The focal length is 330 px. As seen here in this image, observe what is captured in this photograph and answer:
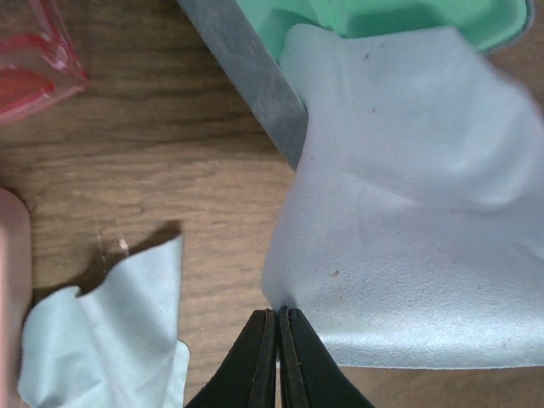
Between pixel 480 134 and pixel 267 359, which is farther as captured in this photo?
pixel 480 134

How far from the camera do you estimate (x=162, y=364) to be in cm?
17.1

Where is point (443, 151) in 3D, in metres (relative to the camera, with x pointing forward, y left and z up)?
(0.133, -0.067, 0.022)

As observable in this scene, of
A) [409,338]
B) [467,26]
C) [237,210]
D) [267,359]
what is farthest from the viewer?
[237,210]

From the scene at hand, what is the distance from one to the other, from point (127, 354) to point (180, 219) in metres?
0.071

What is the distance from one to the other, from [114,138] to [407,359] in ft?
0.470

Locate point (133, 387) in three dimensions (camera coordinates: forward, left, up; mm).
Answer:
(167, 72, -91)

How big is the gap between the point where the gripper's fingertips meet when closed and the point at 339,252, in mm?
28

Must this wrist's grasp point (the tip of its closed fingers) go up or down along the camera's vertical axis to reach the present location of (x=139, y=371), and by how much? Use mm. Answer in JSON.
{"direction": "down", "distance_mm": 48}

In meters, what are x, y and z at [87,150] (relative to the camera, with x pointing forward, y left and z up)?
(0.146, 0.083, 0.025)

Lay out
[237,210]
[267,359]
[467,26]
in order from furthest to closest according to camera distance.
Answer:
1. [237,210]
2. [467,26]
3. [267,359]

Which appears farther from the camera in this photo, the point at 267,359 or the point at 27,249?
the point at 27,249

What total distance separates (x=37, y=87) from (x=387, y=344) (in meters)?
0.154

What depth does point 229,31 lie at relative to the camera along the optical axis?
94 mm

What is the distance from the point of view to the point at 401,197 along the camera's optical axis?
116 mm

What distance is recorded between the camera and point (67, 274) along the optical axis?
15.6 centimetres

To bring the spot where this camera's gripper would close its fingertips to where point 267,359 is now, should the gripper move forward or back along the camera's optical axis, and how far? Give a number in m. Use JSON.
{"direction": "back", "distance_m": 0.029}

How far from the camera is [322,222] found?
0.333 feet

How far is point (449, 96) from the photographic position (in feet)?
0.449

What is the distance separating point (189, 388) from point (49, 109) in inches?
6.23

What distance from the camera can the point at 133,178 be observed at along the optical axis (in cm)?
15.3

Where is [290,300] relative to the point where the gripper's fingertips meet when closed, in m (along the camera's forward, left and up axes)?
(-0.001, -0.004, 0.008)

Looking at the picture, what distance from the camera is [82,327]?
0.512 ft

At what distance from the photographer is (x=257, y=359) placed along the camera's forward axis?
6.5 cm

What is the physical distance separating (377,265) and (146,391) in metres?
0.142

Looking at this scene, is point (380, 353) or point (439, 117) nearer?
point (380, 353)
